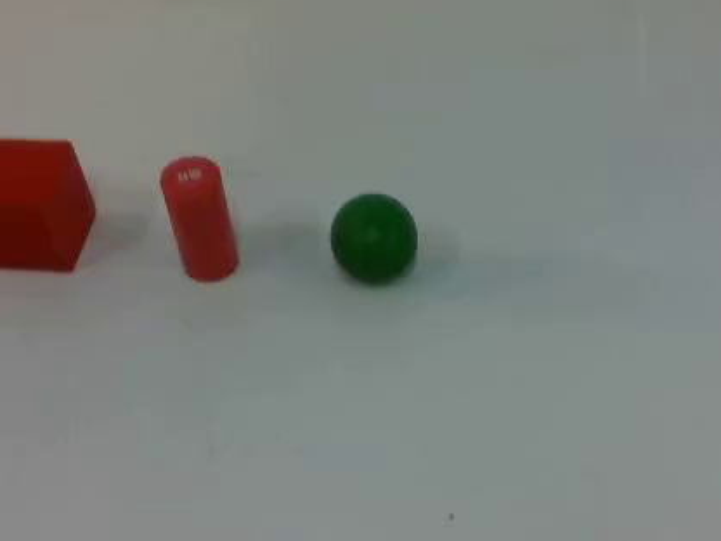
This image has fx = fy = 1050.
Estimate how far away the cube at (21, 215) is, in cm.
52.1
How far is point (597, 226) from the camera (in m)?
0.556
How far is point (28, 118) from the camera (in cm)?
63.7
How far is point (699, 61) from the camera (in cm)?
64.8
